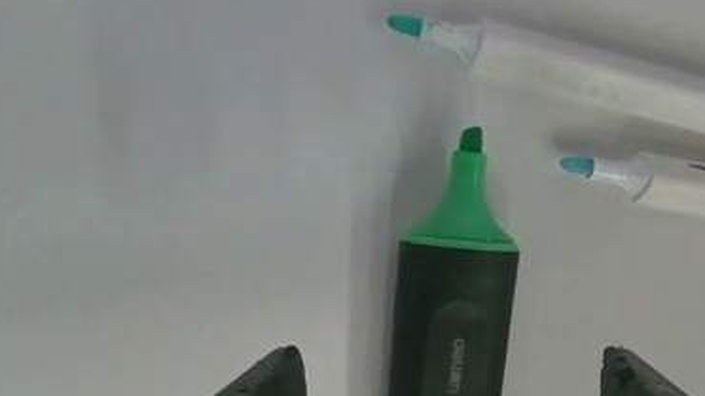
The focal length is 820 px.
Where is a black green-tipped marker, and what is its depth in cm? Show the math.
Pixel: (459, 252)
Edges: (392, 336), (505, 350)
Size in the image = sqrt((505 - 392)**2 + (350 - 336)**2) = 114 px
True size ~ 2.6 cm
Distance = focal length * true size / size in the image = 820 * 2.6 / 114 = 18.7 cm
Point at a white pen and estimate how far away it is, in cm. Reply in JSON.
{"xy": [531, 59], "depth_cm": 18.4}
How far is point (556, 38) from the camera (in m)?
0.19
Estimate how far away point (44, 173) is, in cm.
17.2
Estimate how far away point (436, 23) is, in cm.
18.1
